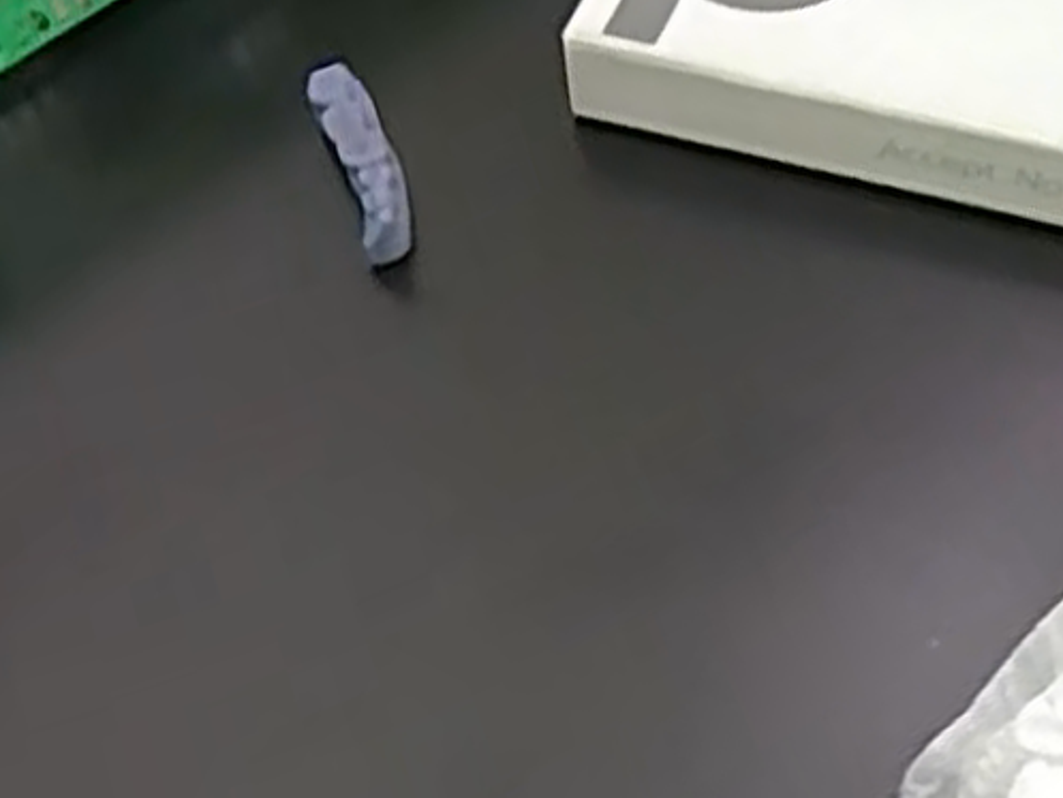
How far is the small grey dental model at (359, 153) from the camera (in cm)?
35.3
